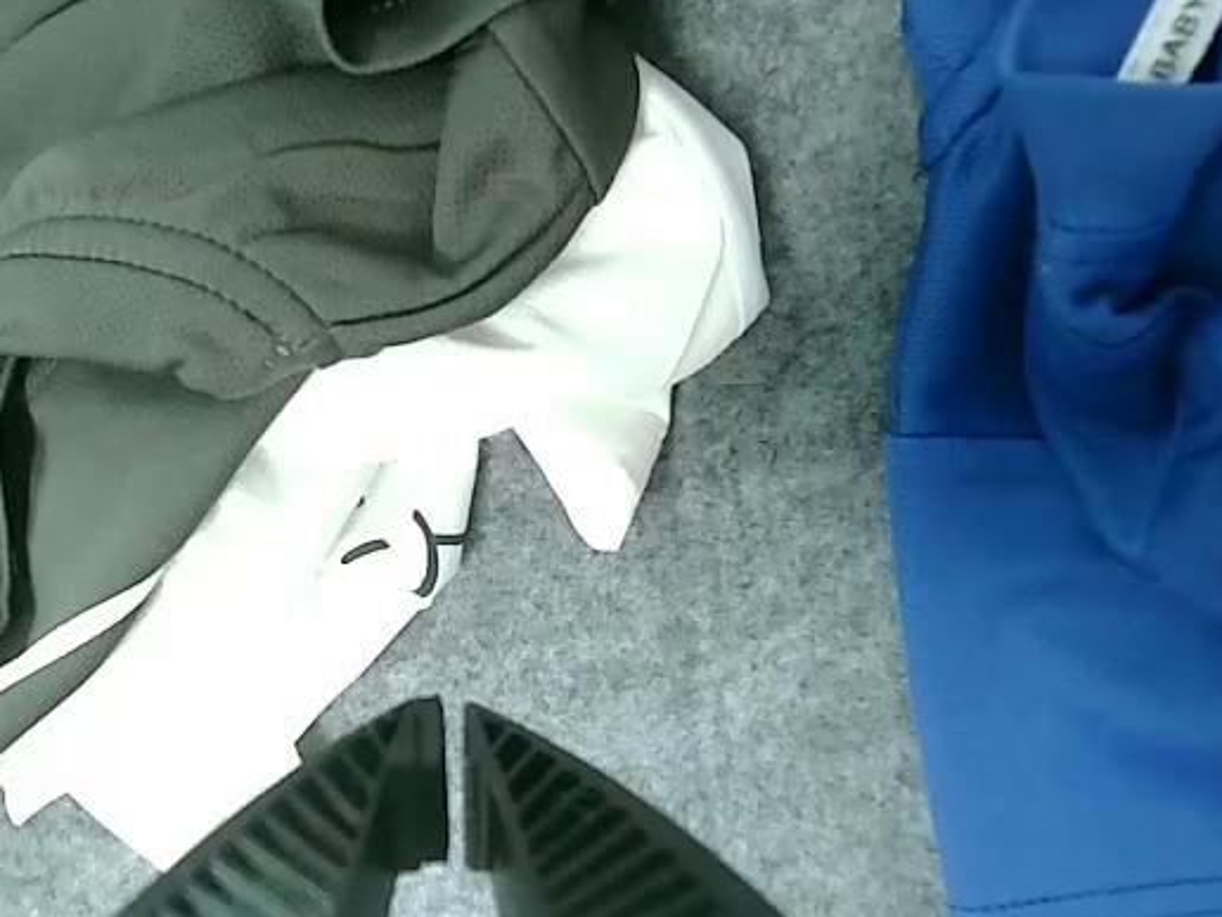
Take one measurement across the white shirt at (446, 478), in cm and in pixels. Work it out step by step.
Real span ~ 18.1 cm
Edge pixels: (90, 813), (751, 192)
Span in the image = sqrt((751 - 90)**2 + (813 - 192)**2) = 907 px
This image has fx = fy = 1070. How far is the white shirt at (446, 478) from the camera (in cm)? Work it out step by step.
Depth = focal length * real span / span in the image = 1070 * 18.1 / 907 = 21.4 cm
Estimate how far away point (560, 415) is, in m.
0.193
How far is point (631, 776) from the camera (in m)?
0.219
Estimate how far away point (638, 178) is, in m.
0.177
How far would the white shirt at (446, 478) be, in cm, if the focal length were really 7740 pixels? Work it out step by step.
Depth = focal length * real span / span in the image = 7740 * 18.1 / 907 = 154.5 cm
